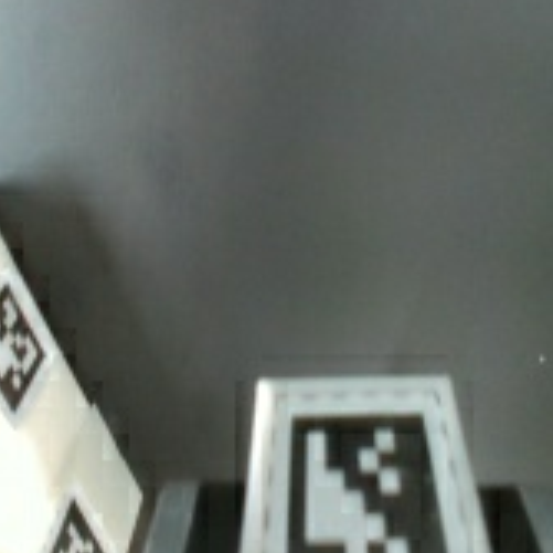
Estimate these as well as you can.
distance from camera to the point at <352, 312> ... 192 mm
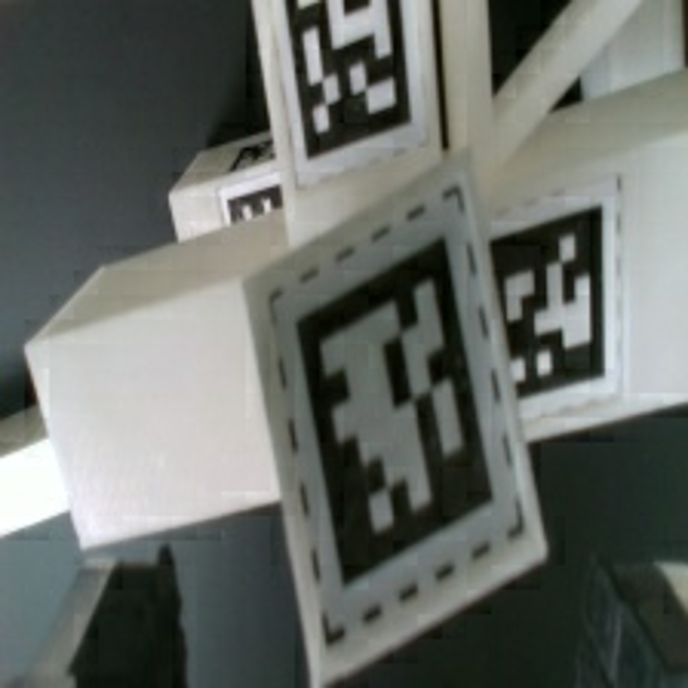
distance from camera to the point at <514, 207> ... 89 mm
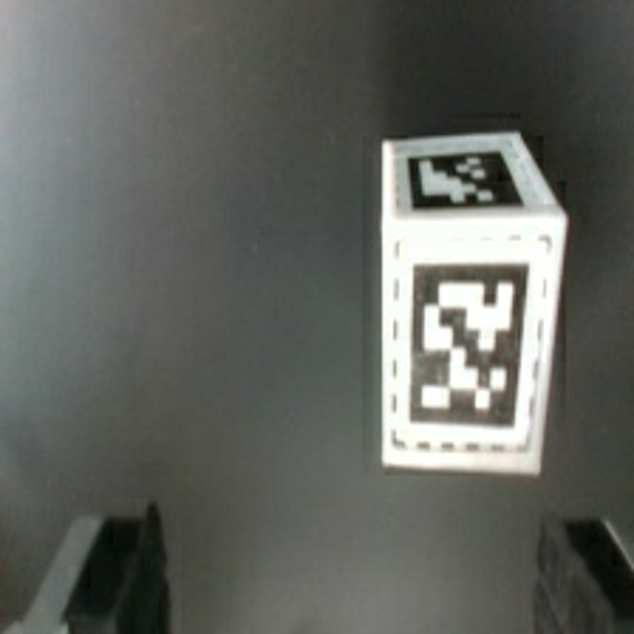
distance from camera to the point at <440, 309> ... 83 mm
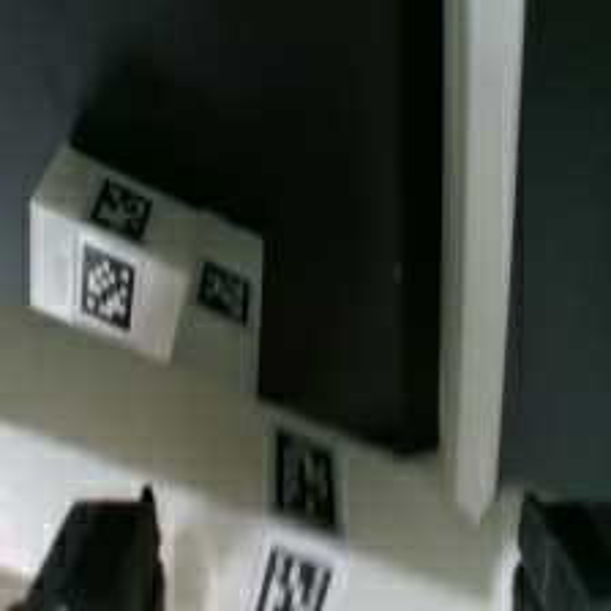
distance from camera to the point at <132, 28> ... 180 mm
